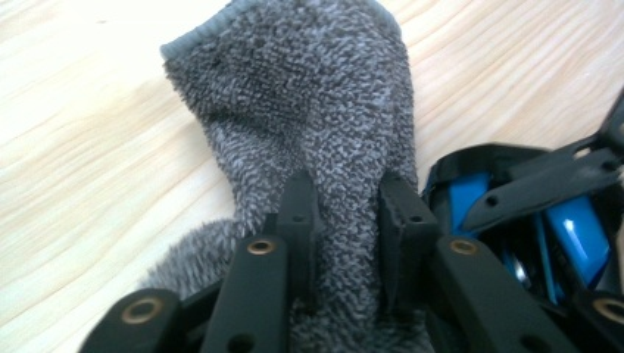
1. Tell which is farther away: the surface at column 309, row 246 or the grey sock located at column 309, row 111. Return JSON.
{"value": "grey sock located at column 309, row 111"}
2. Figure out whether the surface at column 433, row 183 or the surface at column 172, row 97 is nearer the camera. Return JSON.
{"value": "surface at column 433, row 183"}
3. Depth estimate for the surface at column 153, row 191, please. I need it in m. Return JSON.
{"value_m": 0.132}
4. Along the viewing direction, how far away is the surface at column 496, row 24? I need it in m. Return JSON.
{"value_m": 0.184}
